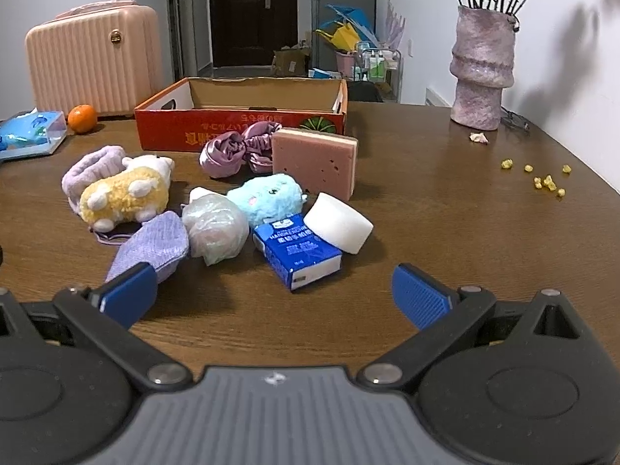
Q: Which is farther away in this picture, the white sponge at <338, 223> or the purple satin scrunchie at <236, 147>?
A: the purple satin scrunchie
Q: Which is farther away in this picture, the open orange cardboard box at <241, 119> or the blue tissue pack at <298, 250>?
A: the open orange cardboard box
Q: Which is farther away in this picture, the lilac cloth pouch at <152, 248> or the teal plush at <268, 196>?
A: the teal plush
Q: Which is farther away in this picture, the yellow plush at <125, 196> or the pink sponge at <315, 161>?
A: the pink sponge
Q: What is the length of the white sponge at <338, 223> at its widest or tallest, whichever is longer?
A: 6.0 centimeters
